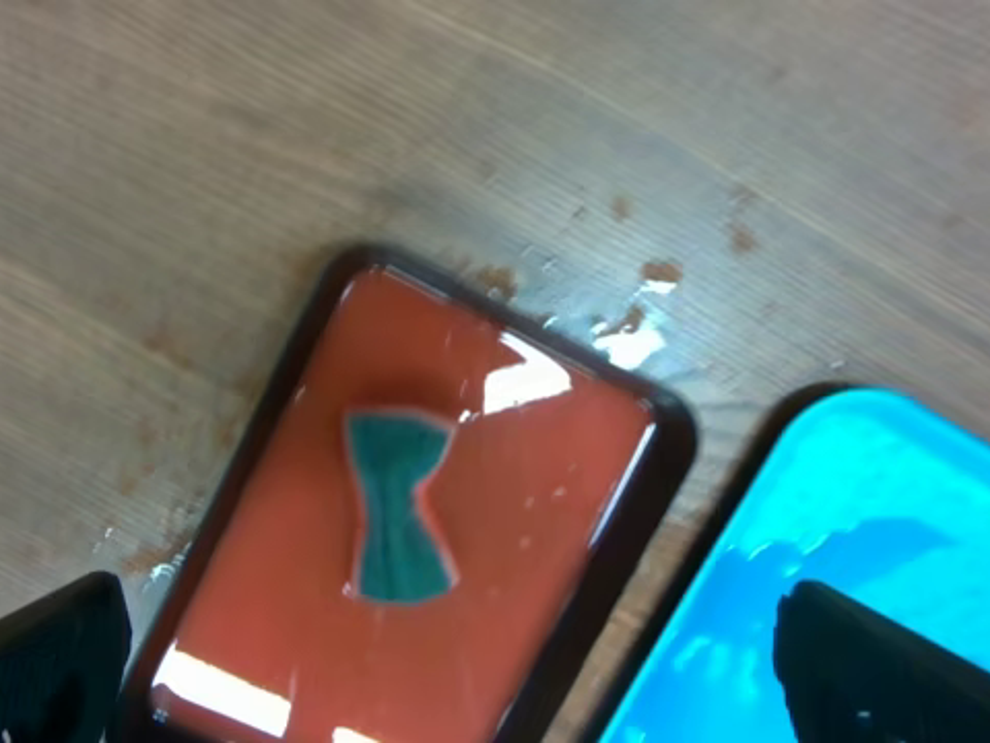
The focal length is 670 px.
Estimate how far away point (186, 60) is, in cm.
31.6
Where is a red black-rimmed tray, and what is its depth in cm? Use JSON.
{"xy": [411, 372], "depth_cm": 32.9}
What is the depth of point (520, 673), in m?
0.35
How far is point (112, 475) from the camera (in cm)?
33.0
